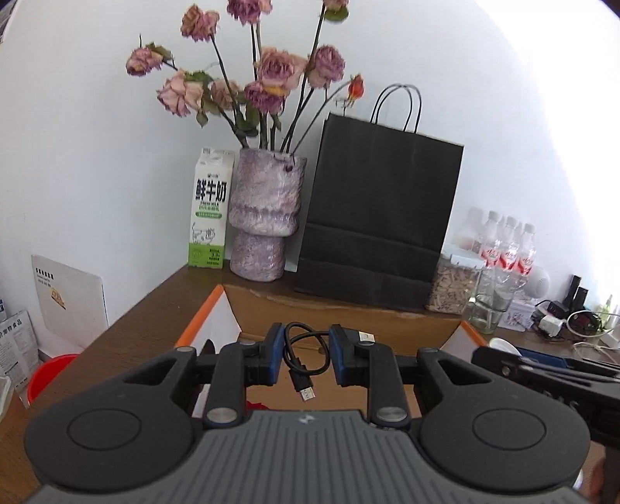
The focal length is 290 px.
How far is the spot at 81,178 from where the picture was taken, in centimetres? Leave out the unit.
62.4

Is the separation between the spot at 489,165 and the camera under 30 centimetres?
no

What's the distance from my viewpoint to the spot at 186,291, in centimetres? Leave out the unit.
46.0

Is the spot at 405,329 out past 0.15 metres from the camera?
yes

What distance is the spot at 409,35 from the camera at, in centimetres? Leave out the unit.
47.5

